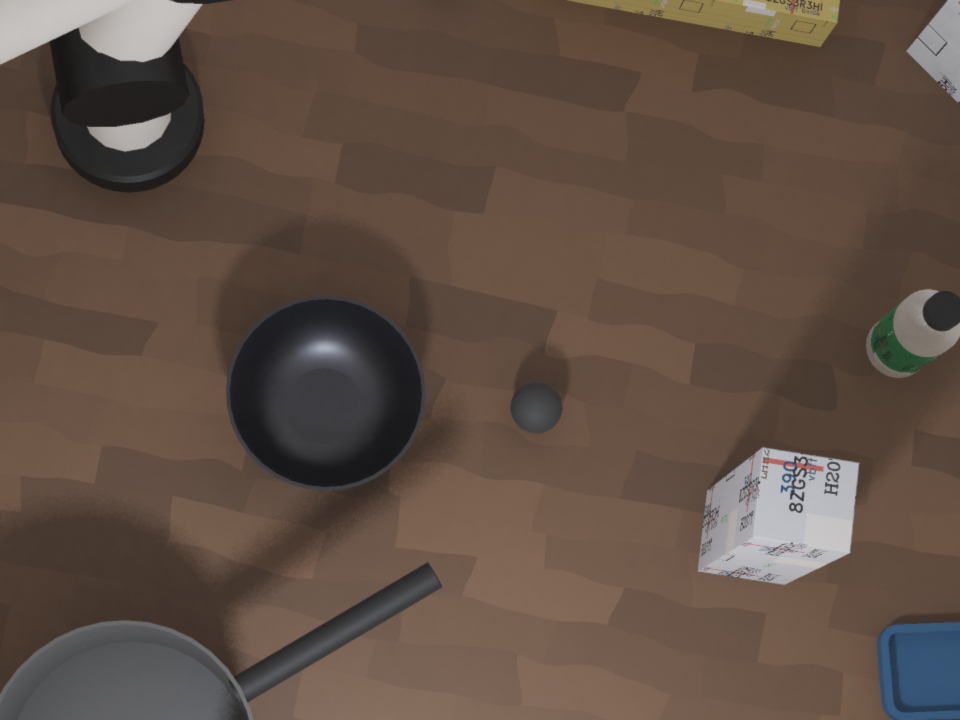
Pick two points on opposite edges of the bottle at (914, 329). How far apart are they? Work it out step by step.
Real size ≈ 5.1 cm
Endpoints: (898, 306), (935, 358)
Size in pixels = √((935 - 898)² + (358 - 306)²) = 64 px
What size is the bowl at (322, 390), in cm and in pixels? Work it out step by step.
Real size ≈ 15.7 cm
Endpoints: (256, 323), (394, 462)
Size in pixels = √((394 - 256)² + (462 - 323)²) = 196 px
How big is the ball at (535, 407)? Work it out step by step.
Real size ≈ 4.2 cm
Endpoints: (510, 407), (562, 407)
Size in pixels = 562 - 510 = 52 px
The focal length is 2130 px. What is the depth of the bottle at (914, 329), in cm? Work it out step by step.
Depth = focal length × real size / size in pixels = 2130 × 5.1 / 64 = 169.7 cm
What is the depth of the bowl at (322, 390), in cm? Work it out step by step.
Depth = focal length × real size / size in pixels = 2130 × 15.7 / 196 = 170.6 cm
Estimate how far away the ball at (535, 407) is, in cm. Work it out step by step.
Depth = focal length × real size / size in pixels = 2130 × 4.2 / 52 = 172.0 cm
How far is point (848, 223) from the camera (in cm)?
183.0
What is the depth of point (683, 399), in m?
1.781
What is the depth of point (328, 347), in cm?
175.0
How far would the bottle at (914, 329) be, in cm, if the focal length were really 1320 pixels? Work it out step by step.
Depth = focal length × real size / size in pixels = 1320 × 5.1 / 64 = 105.2 cm
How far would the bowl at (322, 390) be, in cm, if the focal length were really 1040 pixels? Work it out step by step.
Depth = focal length × real size / size in pixels = 1040 × 15.7 / 196 = 83.3 cm
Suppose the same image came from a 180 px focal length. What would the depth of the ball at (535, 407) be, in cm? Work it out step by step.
Depth = focal length × real size / size in pixels = 180 × 4.2 / 52 = 14.5 cm
